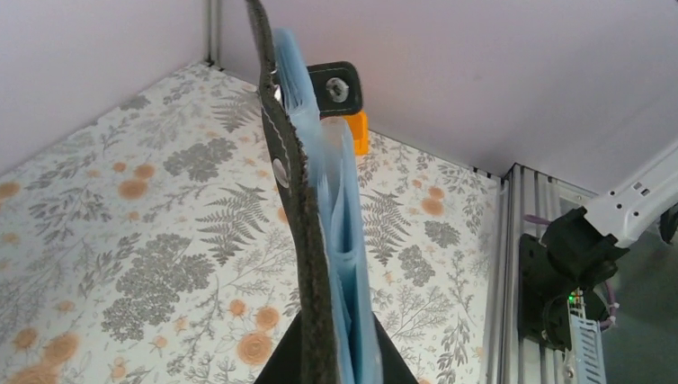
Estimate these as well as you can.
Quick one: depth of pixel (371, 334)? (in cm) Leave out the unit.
7.5
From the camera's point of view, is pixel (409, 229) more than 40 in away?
No
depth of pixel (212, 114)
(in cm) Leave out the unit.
73.5
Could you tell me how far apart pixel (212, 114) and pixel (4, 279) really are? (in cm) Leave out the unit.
41.5
